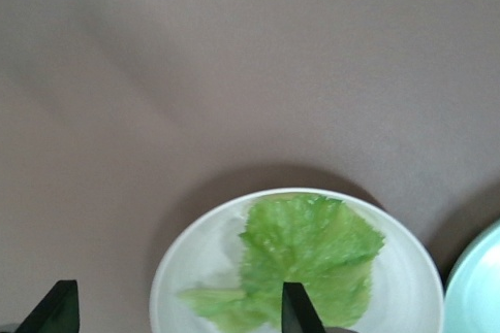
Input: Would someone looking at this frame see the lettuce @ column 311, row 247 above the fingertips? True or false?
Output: True.
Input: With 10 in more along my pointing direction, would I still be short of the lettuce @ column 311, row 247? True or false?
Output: False.
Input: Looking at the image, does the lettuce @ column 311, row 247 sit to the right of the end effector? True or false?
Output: True.
